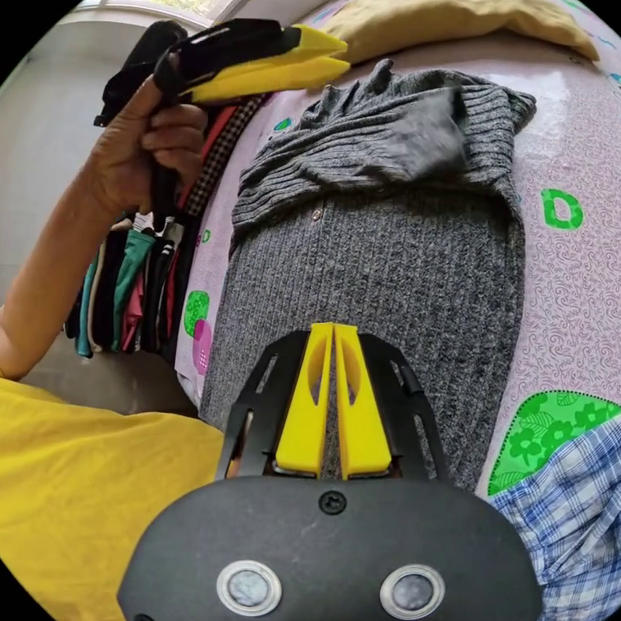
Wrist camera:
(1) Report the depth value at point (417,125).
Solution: 21.1 cm.
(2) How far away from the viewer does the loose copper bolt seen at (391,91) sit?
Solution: I can't answer that: there isn't a loose copper bolt in the photo.
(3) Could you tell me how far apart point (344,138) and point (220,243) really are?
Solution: 41.6 cm.
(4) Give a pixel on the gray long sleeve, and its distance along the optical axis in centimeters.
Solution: (392,267), 24.5 cm
